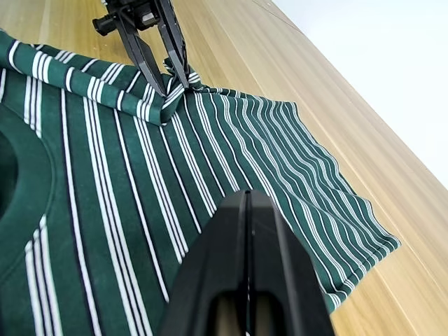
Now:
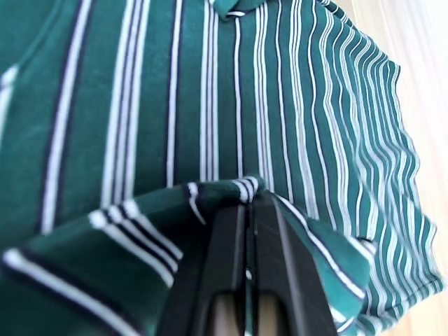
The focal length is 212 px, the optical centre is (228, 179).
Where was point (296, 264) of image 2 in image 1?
on the gripper
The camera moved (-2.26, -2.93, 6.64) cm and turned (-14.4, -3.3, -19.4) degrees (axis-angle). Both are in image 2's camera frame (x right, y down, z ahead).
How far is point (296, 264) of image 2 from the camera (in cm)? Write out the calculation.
Match in image 1: it moves with the camera, so can't triangulate
Depth ≈ 6.0 cm
